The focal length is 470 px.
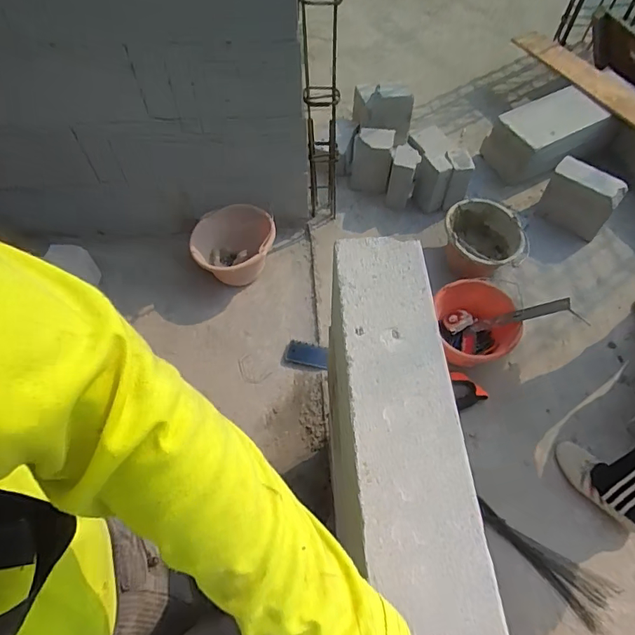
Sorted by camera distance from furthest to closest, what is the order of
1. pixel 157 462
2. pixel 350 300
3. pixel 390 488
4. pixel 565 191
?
pixel 565 191 > pixel 350 300 > pixel 390 488 > pixel 157 462

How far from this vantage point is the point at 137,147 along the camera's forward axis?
1.393 m

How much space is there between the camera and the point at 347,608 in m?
0.281

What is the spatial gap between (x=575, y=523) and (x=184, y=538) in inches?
47.89

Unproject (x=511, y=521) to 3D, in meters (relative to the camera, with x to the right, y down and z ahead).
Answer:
(0.483, 0.505, 1.163)

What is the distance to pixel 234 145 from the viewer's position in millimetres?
1395

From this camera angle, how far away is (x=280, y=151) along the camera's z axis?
1.420 metres

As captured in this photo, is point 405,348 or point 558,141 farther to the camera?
point 558,141

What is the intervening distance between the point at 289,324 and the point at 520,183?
101.1 cm

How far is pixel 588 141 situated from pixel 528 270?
55.2 centimetres

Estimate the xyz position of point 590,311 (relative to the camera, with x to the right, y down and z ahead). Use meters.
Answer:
(0.881, -0.021, 1.466)

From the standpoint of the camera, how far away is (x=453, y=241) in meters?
1.413

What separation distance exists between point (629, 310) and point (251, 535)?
62.00 inches

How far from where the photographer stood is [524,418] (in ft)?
4.229

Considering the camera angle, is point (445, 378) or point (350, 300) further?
point (350, 300)

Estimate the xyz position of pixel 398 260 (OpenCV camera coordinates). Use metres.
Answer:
(0.088, -0.063, 0.499)

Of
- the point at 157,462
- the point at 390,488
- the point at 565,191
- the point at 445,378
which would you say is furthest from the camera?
the point at 565,191

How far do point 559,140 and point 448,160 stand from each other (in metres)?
0.453

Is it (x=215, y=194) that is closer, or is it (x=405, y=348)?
(x=405, y=348)

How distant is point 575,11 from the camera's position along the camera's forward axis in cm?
198.8

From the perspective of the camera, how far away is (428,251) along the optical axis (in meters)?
1.552

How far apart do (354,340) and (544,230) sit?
1.424m

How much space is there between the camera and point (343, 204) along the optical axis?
1695 millimetres
